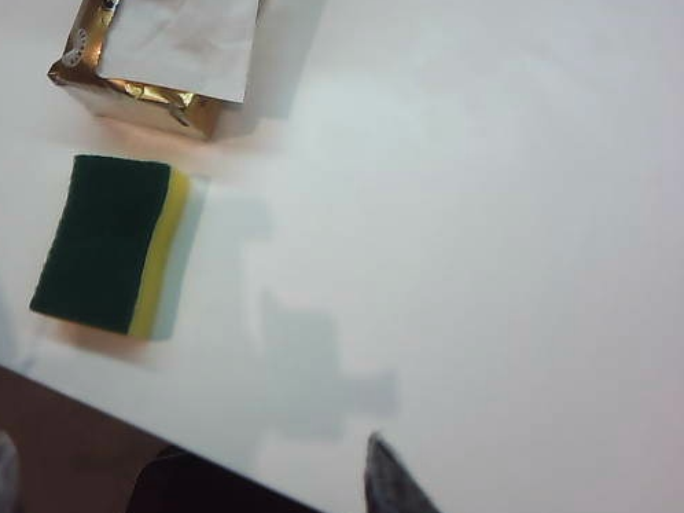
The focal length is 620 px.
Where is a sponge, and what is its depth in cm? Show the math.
Location: (109, 255)
Edge pixels: (89, 324), (131, 162)
Size in the image = sqrt((131 - 89)**2 + (324 - 162)**2) = 167 px
Real size ~ 9.8 cm
Distance = focal length * real size / size in the image = 620 * 9.8 / 167 = 36.4 cm
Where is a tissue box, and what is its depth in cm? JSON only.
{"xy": [149, 103], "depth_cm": 35.9}
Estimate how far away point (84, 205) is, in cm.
38.4
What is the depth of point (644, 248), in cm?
29.2
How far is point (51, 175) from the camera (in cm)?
43.7
